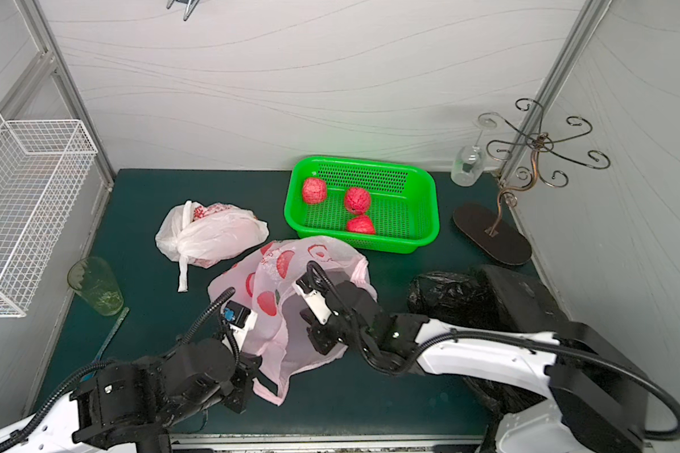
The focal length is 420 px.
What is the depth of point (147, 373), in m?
0.52
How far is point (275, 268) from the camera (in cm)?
86.1
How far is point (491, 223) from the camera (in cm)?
106.1
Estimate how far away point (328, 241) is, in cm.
89.4
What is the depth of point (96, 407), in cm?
46.6
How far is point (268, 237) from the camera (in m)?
1.04
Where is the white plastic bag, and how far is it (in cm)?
(205, 237), 94.8 cm
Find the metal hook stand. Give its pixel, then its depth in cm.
(542, 145), 85.8 cm
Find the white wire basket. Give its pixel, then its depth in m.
(19, 182), 0.779 m
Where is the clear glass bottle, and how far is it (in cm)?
(468, 166), 97.6 cm
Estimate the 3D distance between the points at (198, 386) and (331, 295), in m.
0.26
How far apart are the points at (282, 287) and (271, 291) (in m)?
0.02
